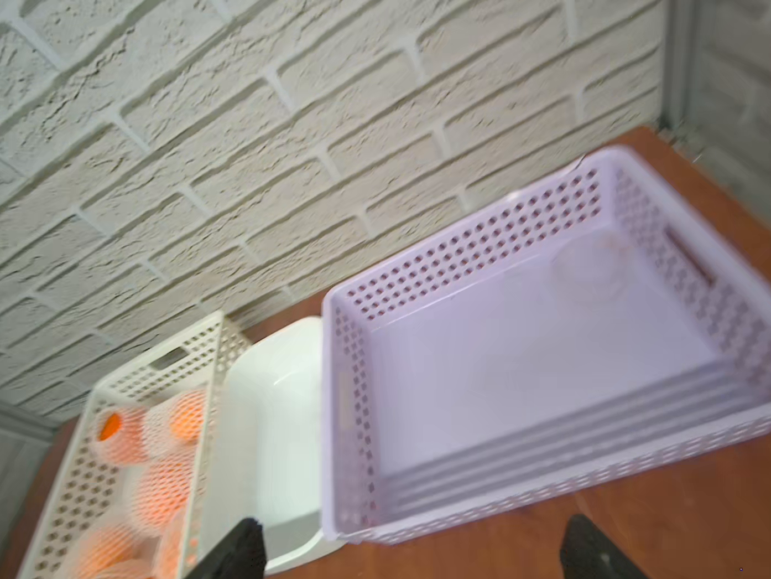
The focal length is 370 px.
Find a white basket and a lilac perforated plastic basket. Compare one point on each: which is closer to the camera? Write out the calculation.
White basket: pixel (191, 361), depth: about 56.0 cm
Lilac perforated plastic basket: pixel (571, 344), depth: about 35.7 cm
Depths: 35.7 < 56.0
Answer: lilac perforated plastic basket
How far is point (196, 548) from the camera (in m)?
0.35
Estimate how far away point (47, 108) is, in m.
0.37
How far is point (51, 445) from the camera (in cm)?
74.9
